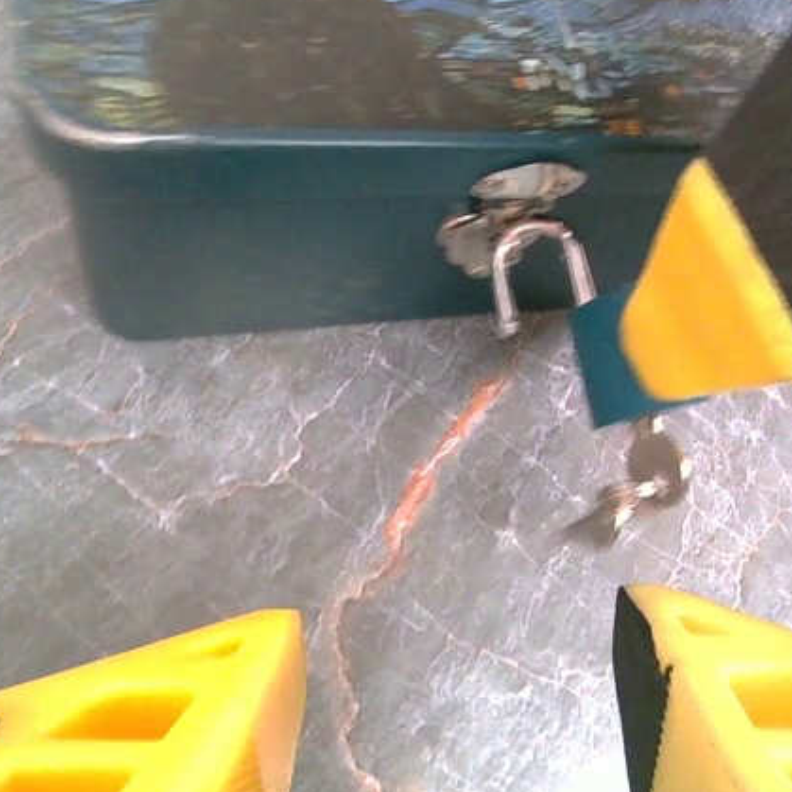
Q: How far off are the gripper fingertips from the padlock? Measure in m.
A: 0.064 meters
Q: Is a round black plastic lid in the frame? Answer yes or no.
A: No
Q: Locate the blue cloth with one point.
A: There isn't a blue cloth in this view.
